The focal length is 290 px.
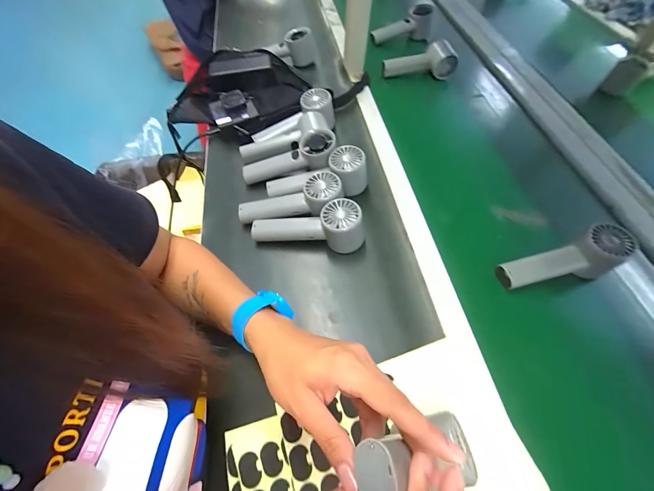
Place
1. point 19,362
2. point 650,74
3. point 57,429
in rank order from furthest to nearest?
1. point 650,74
2. point 57,429
3. point 19,362

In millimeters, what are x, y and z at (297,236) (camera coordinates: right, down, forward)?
(-43, -13, 415)

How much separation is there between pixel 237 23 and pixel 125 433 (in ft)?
4.14

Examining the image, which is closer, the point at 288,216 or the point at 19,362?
the point at 19,362

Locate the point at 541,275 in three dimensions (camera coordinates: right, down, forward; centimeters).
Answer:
(27.8, 3.9, 37.8)

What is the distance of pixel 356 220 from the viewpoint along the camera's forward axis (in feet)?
1.24

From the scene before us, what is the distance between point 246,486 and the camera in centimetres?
28.1

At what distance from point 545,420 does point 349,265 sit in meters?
0.32

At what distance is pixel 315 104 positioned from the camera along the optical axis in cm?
51.3

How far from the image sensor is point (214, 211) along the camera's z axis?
49.8cm

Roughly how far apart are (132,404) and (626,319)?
20.53 inches

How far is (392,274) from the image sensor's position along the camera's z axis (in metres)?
0.40

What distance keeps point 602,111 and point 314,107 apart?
676 mm

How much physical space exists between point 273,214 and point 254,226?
34 mm

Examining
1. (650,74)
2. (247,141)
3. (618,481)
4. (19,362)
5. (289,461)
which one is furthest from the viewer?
(650,74)

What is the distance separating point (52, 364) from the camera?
0.465ft

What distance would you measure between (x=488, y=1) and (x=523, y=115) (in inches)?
26.41

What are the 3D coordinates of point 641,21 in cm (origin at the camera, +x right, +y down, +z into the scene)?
(86.5, -61.7, 80.3)

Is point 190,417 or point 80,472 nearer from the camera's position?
point 80,472

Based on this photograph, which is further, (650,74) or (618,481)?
(650,74)

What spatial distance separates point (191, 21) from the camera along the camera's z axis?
1.07 m

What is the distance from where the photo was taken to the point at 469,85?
646mm

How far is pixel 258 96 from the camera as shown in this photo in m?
0.60
